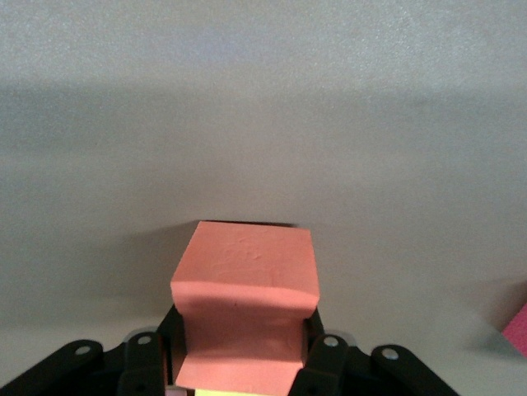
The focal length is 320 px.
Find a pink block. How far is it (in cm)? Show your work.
Pixel: (244, 284)
Edges: (174, 303), (312, 313)
Size in pixels = √((312 − 174)² + (313 − 303)²) = 138 px
Real size ≈ 5.7 cm
Distance from the camera = focal length × real size / size in pixels = 320 × 5.7 / 138 = 13.2 cm
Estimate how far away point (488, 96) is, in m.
0.172
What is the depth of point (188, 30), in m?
0.148
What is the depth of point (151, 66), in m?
0.153
